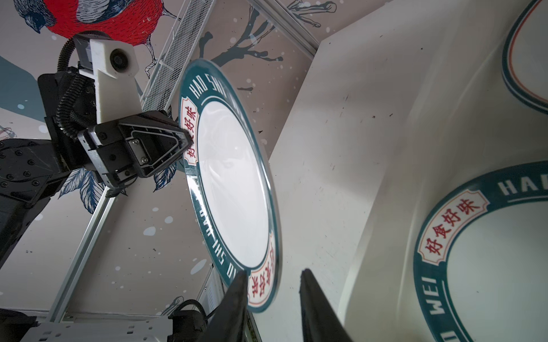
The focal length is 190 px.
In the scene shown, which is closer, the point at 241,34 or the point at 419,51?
the point at 419,51

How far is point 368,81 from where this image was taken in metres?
0.38

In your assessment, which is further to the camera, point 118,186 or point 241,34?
point 241,34

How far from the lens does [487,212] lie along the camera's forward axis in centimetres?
17.2

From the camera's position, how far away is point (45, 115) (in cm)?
23.3

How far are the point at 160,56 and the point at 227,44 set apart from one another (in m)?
0.19

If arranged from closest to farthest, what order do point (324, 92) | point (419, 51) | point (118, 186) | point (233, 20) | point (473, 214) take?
point (473, 214), point (118, 186), point (419, 51), point (324, 92), point (233, 20)

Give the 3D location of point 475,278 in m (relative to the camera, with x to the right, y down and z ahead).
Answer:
(0.171, 0.085, 0.166)

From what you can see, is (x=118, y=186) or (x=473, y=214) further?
(x=118, y=186)

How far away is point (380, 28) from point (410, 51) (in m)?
0.12

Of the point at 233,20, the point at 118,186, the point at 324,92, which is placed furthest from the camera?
the point at 233,20

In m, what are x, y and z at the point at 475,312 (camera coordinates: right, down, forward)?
(0.164, 0.108, 0.159)

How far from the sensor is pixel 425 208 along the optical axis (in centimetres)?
19.9

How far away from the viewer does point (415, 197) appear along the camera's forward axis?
0.637 ft

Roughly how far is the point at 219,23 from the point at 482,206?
0.67 meters

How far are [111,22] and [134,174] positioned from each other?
473mm

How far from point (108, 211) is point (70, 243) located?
130 mm

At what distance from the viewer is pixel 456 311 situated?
0.17 meters

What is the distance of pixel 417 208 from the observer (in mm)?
197

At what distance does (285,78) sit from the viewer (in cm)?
66.5

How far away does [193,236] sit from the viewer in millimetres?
659

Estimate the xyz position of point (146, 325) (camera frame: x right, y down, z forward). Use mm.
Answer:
(-230, 262, 351)

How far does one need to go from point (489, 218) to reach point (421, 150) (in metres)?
0.07
